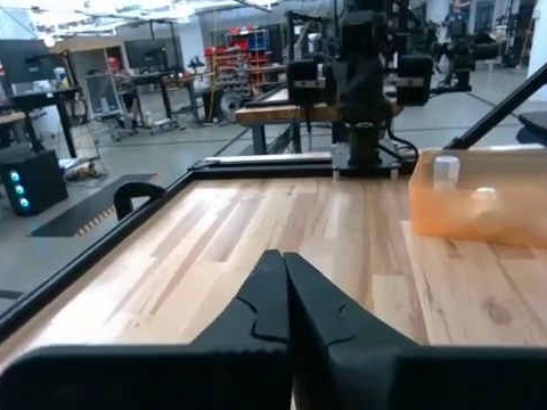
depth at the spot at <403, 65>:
480 millimeters.
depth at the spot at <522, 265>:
410 millimeters.
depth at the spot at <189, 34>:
4923 millimeters.
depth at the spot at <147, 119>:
5416 millimeters.
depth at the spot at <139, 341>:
348 millimeters.
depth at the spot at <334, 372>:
59 millimeters.
